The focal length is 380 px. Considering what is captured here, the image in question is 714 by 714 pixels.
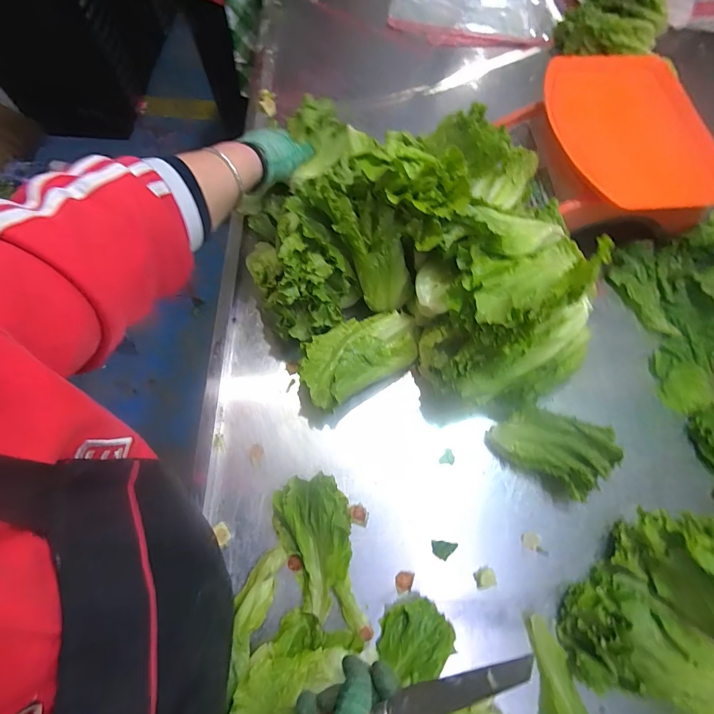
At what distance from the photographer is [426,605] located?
407 mm

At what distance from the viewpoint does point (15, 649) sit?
0.17 metres

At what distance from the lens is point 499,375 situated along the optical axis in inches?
16.72

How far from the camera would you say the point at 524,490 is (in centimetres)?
47.4

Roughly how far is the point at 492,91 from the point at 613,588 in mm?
1097

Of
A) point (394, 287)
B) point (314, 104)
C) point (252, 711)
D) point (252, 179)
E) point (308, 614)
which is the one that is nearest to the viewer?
point (252, 711)

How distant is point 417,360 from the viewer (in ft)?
1.68

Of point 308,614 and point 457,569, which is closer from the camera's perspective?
point 308,614

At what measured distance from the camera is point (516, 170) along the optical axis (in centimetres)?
55.4

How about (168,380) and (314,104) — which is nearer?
(314,104)

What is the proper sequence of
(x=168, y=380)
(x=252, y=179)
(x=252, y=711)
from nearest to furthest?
(x=252, y=711) → (x=252, y=179) → (x=168, y=380)

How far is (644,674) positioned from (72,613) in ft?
1.67

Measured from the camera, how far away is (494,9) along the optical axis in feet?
3.08

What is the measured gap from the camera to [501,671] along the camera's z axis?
10.64 inches

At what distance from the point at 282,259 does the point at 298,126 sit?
0.31 meters

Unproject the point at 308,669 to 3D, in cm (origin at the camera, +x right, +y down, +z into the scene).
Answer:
(-4.7, 30.9, 37.9)

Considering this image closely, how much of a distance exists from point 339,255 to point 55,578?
38.5 centimetres

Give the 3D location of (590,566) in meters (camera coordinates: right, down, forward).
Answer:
(0.274, 0.245, 0.451)

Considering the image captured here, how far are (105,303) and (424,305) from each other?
1.071 ft

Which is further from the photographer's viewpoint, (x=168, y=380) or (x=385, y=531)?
(x=168, y=380)

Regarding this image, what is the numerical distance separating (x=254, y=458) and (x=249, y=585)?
13.3 centimetres

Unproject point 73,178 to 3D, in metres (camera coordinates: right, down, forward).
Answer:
(-0.201, -0.127, 0.272)

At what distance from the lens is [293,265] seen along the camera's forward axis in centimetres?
42.3
